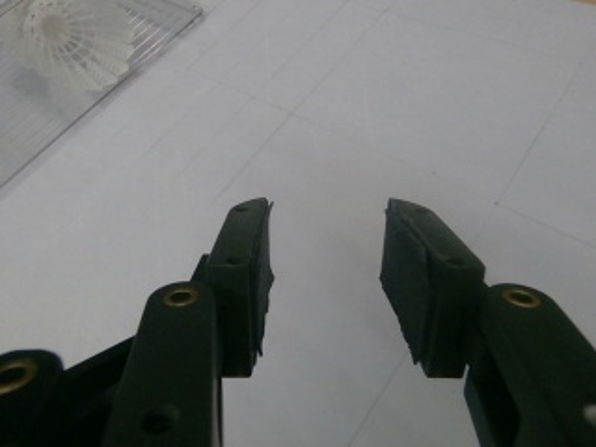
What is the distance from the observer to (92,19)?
276 millimetres

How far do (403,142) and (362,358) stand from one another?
0.112 m

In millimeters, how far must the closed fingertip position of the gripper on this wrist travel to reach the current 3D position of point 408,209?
25

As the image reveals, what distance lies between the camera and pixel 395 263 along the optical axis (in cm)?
9.7

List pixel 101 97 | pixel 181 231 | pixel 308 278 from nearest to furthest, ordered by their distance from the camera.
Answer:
1. pixel 308 278
2. pixel 181 231
3. pixel 101 97

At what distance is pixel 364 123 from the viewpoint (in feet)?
0.731

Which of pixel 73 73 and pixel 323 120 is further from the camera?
pixel 73 73

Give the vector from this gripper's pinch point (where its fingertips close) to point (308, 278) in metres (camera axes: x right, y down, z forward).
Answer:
(-0.003, 0.018, 0.071)

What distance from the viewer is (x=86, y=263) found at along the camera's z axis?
21.0 centimetres

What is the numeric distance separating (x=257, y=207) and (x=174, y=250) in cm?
11.5

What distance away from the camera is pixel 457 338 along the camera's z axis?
0.256 feet

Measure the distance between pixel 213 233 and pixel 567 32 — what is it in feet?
0.749

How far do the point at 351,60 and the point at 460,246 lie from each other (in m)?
0.197

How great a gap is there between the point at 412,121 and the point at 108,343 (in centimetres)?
18.8

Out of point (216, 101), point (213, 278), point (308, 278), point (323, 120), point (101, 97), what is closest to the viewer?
point (213, 278)

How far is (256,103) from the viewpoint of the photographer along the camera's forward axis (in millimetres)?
245

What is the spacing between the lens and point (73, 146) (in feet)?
0.837

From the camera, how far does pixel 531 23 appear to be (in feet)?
0.781

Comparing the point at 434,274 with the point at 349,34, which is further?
the point at 349,34

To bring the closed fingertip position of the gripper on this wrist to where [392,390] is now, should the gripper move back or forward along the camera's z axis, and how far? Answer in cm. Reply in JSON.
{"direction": "forward", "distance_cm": 4.3}

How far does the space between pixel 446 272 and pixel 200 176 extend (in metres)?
0.174

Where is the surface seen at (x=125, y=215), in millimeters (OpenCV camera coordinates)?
(-94, -5, 221)

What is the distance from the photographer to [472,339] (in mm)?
73

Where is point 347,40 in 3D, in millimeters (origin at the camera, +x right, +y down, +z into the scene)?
(32, -118, 259)

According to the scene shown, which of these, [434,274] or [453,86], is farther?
[453,86]

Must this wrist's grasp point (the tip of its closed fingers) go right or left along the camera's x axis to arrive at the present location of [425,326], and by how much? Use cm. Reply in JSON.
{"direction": "right", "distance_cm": 1.7}

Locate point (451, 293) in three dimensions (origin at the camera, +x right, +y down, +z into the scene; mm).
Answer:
(29, 13, 75)
